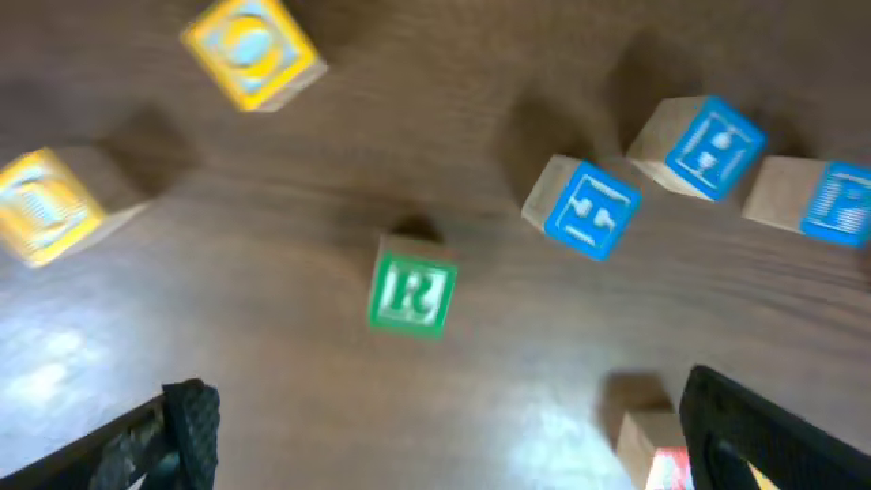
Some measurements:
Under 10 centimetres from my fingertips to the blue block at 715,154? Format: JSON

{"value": false}

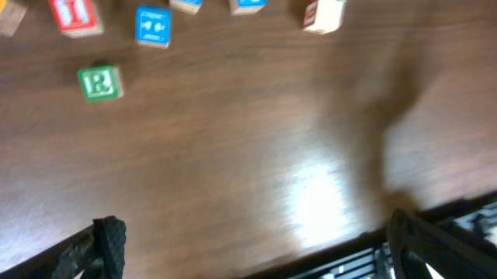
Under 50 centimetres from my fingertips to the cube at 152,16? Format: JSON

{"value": true}

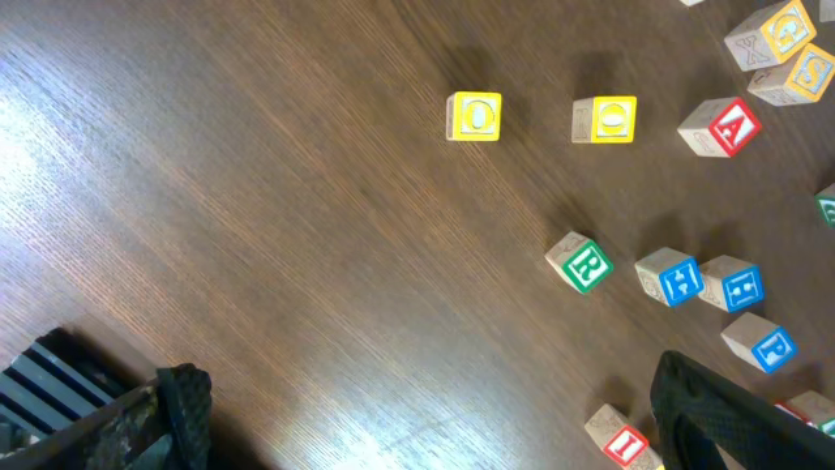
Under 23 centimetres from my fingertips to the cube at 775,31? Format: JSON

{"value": false}

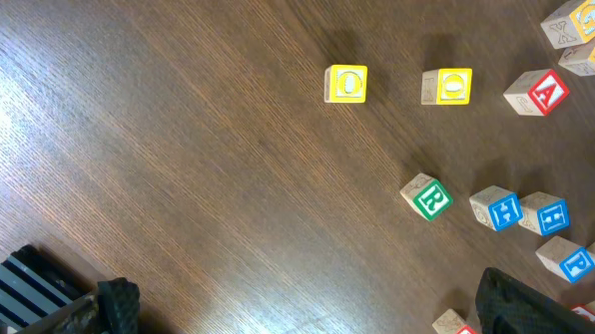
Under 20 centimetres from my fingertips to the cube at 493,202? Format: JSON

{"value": false}

